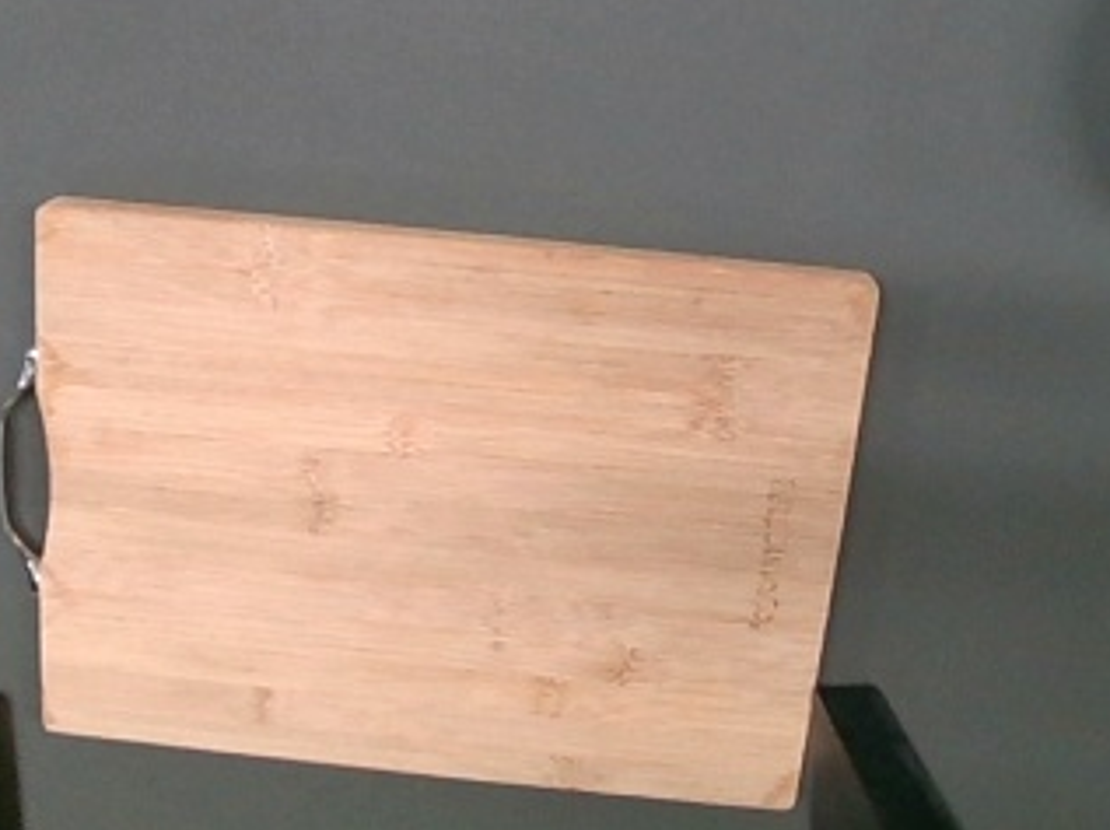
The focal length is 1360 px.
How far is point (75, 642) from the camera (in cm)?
58.0
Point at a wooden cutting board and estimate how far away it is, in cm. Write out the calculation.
Location: (428, 502)
Edges: (50, 467), (838, 542)
Apparent span = √((838 − 50)² + (542 − 467)²) = 792 px
True span ≈ 32.3 cm
Depth = focal length × true span / apparent span = 1360 × 32.3 / 792 = 55.5 cm
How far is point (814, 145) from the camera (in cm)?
51.9
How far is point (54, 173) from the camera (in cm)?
53.9
